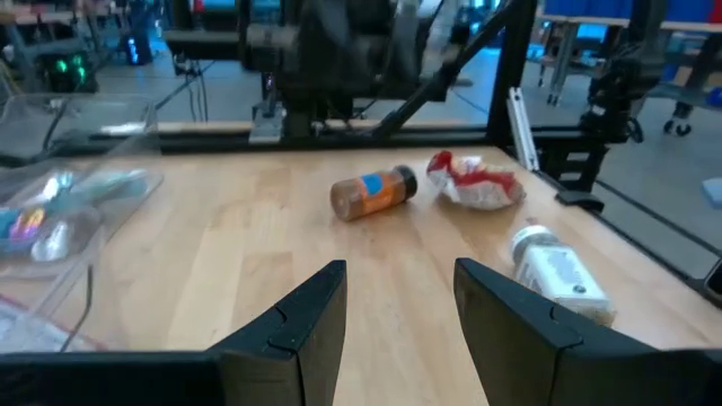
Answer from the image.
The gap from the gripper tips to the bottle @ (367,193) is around 31 cm.
